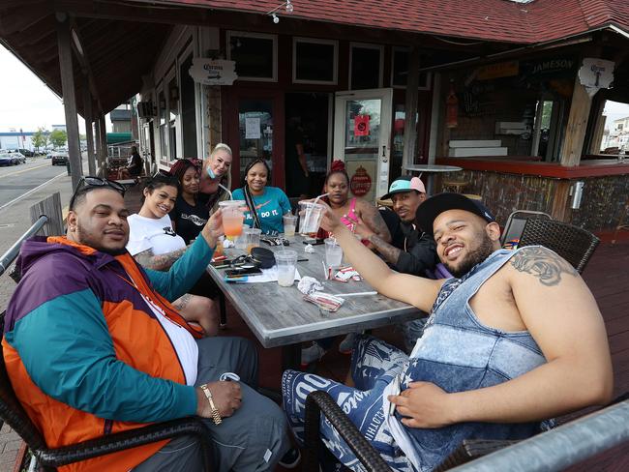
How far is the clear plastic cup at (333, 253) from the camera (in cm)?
232.2
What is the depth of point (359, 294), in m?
1.95
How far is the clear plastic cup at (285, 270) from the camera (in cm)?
203.7
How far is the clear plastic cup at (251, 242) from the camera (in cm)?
273.0
